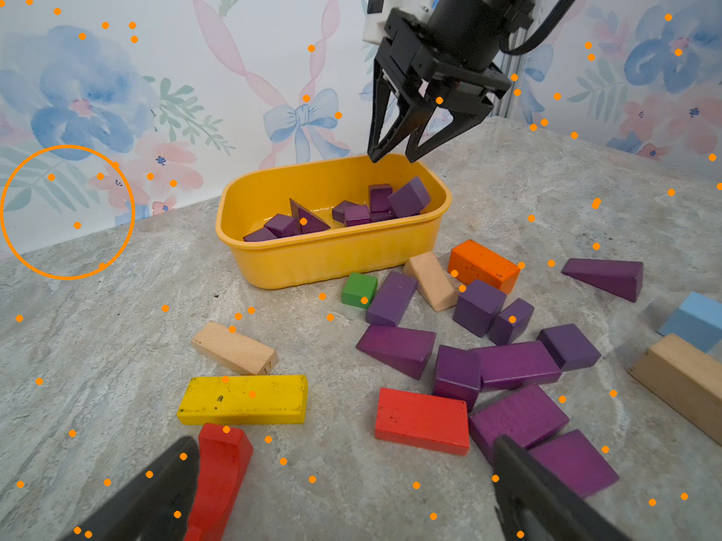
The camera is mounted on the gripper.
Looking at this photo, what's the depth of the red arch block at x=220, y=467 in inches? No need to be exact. Estimated at 7 inches.
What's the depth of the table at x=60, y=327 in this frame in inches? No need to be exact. I'd estimate 11 inches.
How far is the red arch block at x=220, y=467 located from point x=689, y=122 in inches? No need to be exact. I'd say 31 inches.
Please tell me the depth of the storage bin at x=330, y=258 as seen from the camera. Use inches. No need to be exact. 12 inches or so.
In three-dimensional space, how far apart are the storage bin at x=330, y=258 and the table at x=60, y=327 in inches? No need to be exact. About 11 inches.
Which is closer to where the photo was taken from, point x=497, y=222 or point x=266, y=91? Point x=497, y=222, I think.
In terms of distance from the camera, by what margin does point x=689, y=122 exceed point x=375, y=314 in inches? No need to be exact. Point x=689, y=122 is 10 inches farther back.
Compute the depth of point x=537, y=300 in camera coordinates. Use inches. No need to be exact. About 12 inches.
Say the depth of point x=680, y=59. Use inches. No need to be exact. That's 20 inches.
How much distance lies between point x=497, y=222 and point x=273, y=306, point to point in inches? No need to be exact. Estimated: 12 inches.
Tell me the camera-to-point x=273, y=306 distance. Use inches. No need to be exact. Estimated at 12 inches.
